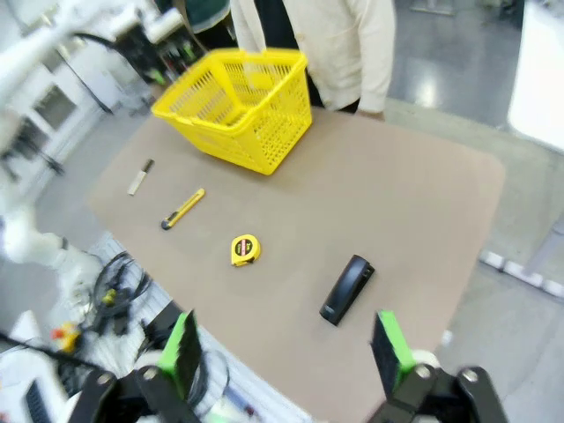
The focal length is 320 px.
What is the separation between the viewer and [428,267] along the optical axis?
50.0cm

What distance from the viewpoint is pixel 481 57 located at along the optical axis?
6.460 feet

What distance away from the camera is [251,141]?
61.7 cm

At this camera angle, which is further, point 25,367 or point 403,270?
point 25,367

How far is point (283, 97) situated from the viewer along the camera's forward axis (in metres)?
0.627

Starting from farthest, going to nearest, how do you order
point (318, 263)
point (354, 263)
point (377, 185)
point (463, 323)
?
point (463, 323), point (377, 185), point (318, 263), point (354, 263)

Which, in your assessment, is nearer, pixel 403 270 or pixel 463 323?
pixel 403 270

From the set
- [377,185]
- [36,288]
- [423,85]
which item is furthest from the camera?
[36,288]

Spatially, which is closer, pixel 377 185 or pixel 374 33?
pixel 377 185

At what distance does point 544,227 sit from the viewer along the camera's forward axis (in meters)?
1.227

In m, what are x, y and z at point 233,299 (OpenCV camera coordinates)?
(-0.093, 0.154, 0.603)

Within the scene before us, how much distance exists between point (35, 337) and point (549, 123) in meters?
1.731

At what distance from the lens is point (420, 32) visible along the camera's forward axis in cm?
236.8

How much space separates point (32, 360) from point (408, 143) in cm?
137.6

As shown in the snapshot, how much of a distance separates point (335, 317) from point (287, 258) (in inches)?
6.51

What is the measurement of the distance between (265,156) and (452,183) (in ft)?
1.276

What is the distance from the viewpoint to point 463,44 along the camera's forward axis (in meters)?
2.113

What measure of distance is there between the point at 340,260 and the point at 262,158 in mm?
273

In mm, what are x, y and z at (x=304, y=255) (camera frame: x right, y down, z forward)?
(42, 67, 600)

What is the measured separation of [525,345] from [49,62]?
518.5 cm

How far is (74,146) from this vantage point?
12.172 feet

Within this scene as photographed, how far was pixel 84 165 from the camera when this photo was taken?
3259 mm

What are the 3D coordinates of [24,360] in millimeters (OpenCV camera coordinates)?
(-973, 533, 833)
